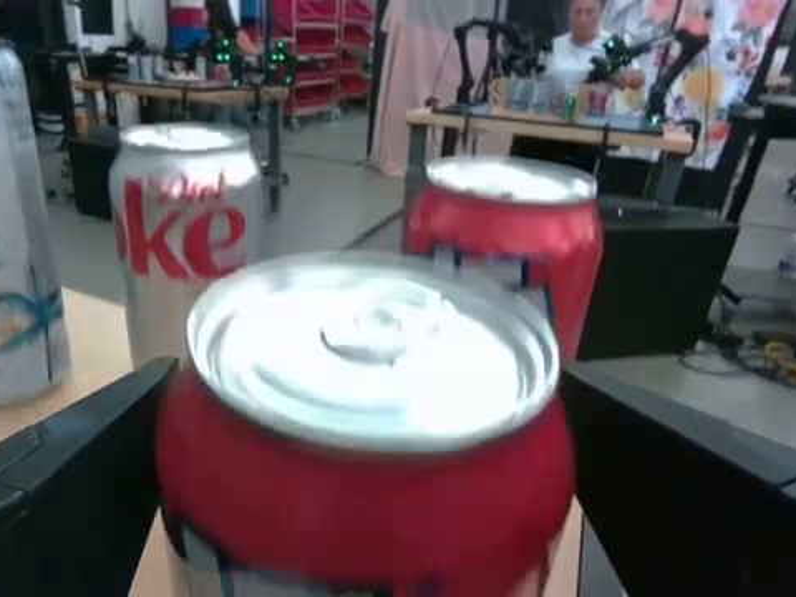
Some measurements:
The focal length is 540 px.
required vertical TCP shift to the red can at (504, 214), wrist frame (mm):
up 22
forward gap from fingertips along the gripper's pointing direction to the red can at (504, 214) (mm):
58
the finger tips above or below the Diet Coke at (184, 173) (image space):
below
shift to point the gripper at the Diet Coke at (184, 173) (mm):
left 64, up 26
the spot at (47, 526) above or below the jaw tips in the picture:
below
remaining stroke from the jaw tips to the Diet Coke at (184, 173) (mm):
114
